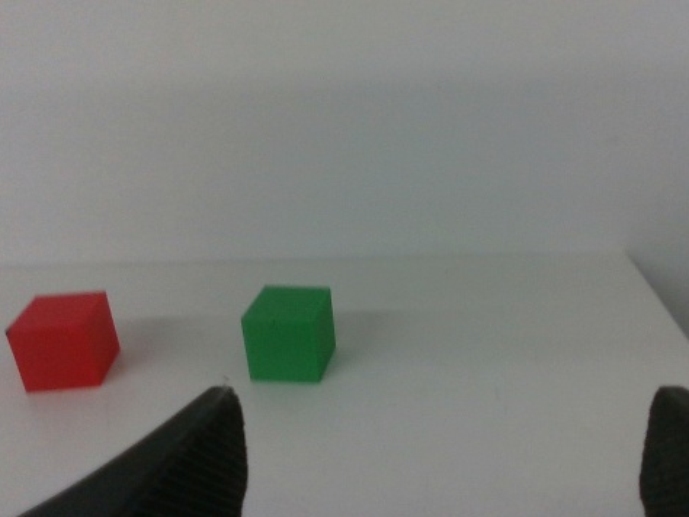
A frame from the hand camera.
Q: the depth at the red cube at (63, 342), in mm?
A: Around 450 mm.
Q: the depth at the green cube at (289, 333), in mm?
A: Around 447 mm.
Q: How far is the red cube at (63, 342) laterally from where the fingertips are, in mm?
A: 242 mm to the left.
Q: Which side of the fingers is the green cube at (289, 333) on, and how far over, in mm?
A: 87 mm to the left.
